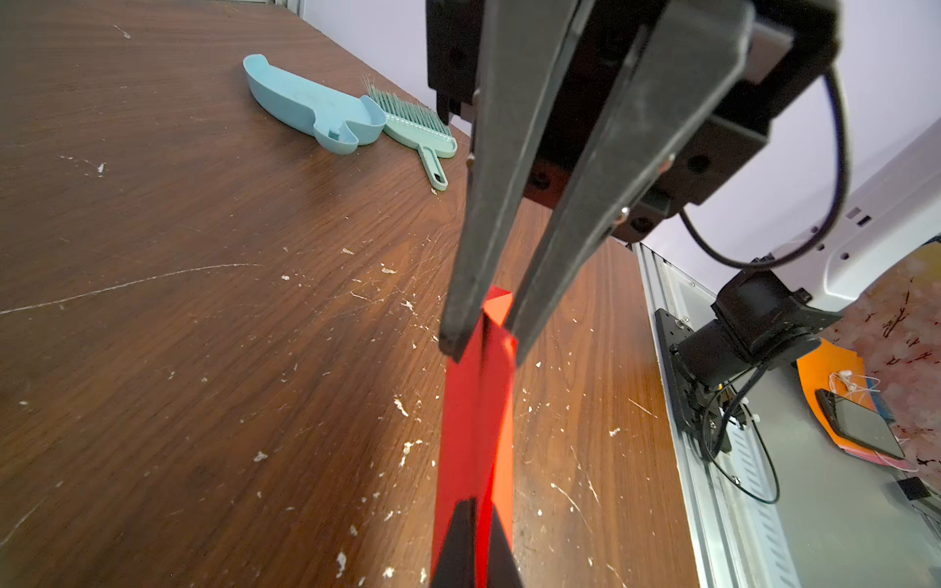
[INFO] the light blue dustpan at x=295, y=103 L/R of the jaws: left
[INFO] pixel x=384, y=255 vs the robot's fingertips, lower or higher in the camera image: higher
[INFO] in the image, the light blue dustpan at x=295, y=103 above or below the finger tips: above
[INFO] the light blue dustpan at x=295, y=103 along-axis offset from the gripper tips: 307 millimeters
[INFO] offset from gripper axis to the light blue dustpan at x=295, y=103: left by 168 millimeters, up by 119 millimeters
